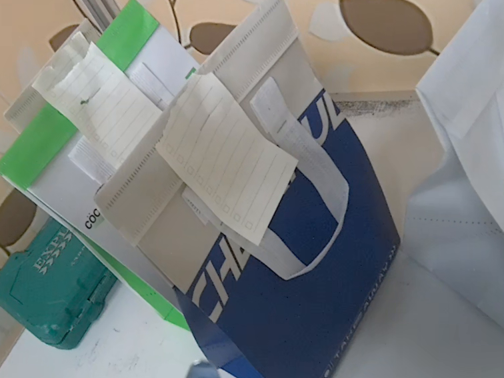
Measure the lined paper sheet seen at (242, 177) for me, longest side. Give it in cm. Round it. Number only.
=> 10
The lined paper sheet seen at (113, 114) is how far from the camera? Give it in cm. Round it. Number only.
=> 41
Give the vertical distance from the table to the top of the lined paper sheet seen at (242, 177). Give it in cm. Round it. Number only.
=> 25
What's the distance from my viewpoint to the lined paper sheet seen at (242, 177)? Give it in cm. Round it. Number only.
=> 31
